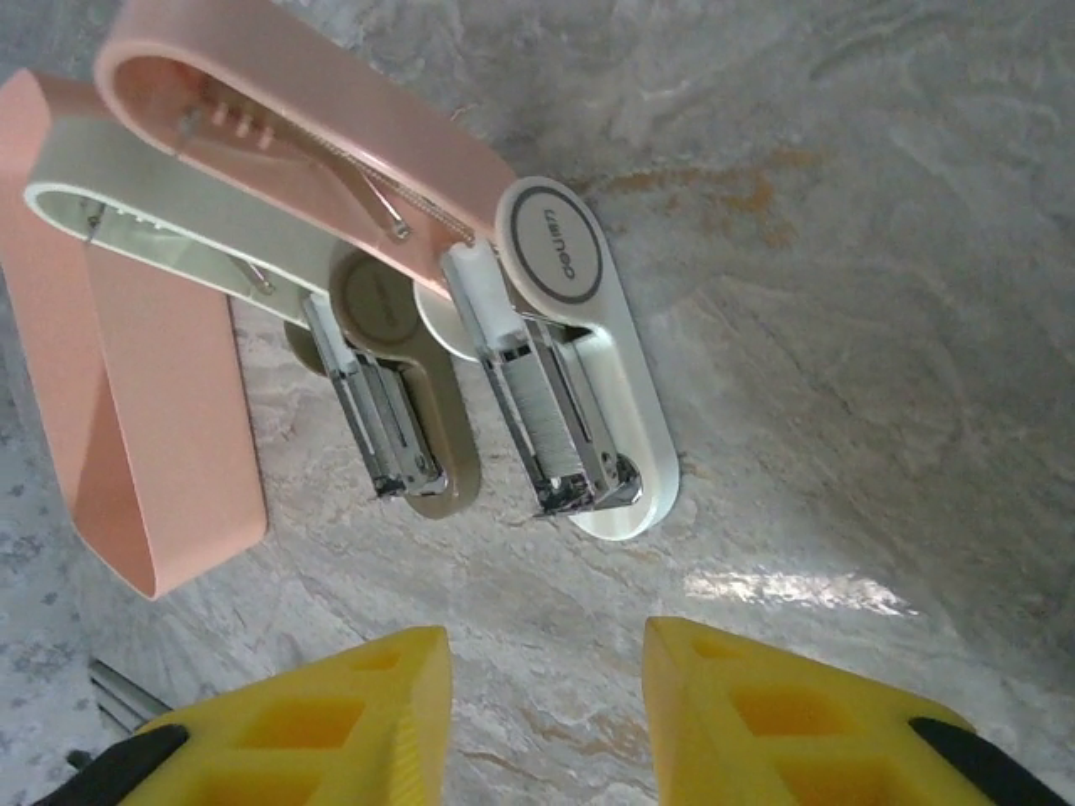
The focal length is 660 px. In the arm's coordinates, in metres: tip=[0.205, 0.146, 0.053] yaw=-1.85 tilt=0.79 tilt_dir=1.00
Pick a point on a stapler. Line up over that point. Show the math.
Stapler: at (128, 200)
Where the gripper would land: (700, 553)
Offset right in the picture: about -0.080 m
Offset up in the picture: about 0.066 m
Picture right, in the arm's axes = (cos(yaw), sin(yaw)) = (cos(-1.85), sin(-1.85)) = (-0.276, -0.961)
Picture up, in the arm's axes = (-sin(yaw), cos(yaw)) = (0.961, -0.276)
Move = offset right * picture right + offset up * picture up = -0.080 * (-0.276, -0.961) + 0.066 * (0.961, -0.276) = (0.086, 0.059) m
Goal = tip + move = (0.205, 0.146) + (0.086, 0.059) = (0.291, 0.205) m
Length of the move = sqrt(0.086^2 + 0.059^2) = 0.104 m
Lined up before the move (within 0.02 m)? 0.104 >= 0.02, so no
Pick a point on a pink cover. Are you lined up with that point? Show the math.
Pink cover: at (128, 345)
Where the gripper would land: (700, 553)
Offset right in the picture: about -0.182 m
Offset up in the picture: about 0.029 m
Picture right, in the arm's axes = (cos(yaw), sin(yaw)) = (cos(-1.85), sin(-1.85)) = (-0.276, -0.961)
Picture up, in the arm's axes = (-sin(yaw), cos(yaw)) = (0.961, -0.276)
Move = offset right * picture right + offset up * picture up = -0.182 * (-0.276, -0.961) + 0.029 * (0.961, -0.276) = (0.078, 0.167) m
Goal = tip + move = (0.205, 0.146) + (0.078, 0.167) = (0.283, 0.313) m
Length of the move = sqrt(0.078^2 + 0.167^2) = 0.184 m
Lined up (within 0.02 m)? 0.184 >= 0.02, so no
